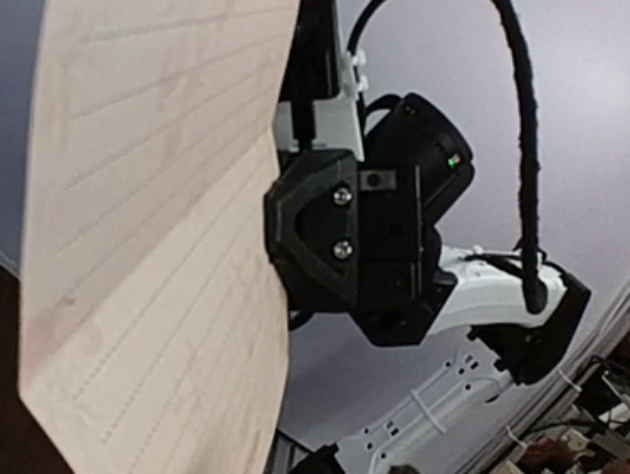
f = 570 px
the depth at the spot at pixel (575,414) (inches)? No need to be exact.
30 in
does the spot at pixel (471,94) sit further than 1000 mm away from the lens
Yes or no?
no
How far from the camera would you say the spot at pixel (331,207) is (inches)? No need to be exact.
9 in
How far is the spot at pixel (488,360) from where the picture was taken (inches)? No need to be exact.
21 in
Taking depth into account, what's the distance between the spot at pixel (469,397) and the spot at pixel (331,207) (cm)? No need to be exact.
39 cm
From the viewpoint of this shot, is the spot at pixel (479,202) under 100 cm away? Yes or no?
yes
